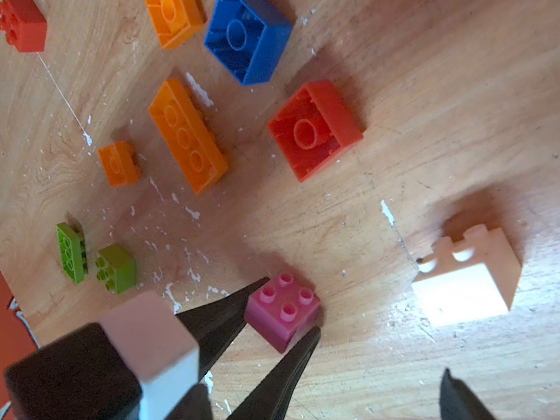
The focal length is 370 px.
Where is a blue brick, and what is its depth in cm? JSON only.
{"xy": [248, 32], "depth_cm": 17.3}
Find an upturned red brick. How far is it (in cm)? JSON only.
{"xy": [316, 128], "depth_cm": 16.6}
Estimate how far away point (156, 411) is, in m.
0.17
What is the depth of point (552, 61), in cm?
12.9
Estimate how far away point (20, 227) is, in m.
0.55
